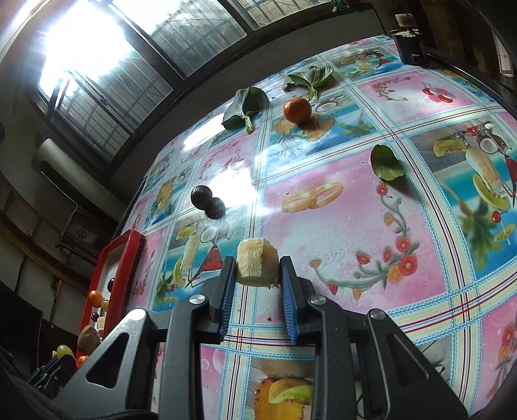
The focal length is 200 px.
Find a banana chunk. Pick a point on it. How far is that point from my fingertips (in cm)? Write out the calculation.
Where the fingertips would meet: pixel (258, 267), depth ≈ 12.9 cm
Banana chunk: pixel (257, 266), depth ≈ 10.8 cm
Ahead = object depth − fingertip depth = 10.8 − 12.9 = -2.1 cm
Right of the fingertips ≈ -0.1 cm
Down from the fingertips ≈ -0.7 cm
Distance = √(ahead² + right² + down²) = √((-2.1)² + (-0.1)² + (-0.7)²) = 2.2 cm
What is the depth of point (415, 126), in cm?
12.7
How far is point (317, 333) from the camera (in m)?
0.061
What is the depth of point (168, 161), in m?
0.503
